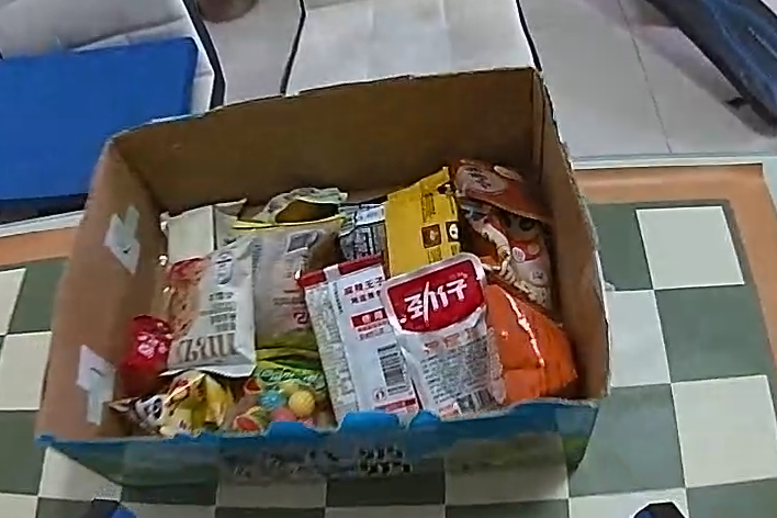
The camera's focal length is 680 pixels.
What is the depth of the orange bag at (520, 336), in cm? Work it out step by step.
True span: about 4.4 cm
Edges: (491, 343), (562, 327)
Span in pixels = sqrt((562 - 491)^2 + (343 - 327)^2) = 73 px
Distance from the camera = focal length * true span / span in pixels = 680 * 4.4 / 73 = 41.0 cm
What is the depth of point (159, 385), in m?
0.472
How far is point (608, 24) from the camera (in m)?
1.655
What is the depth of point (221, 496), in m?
0.452
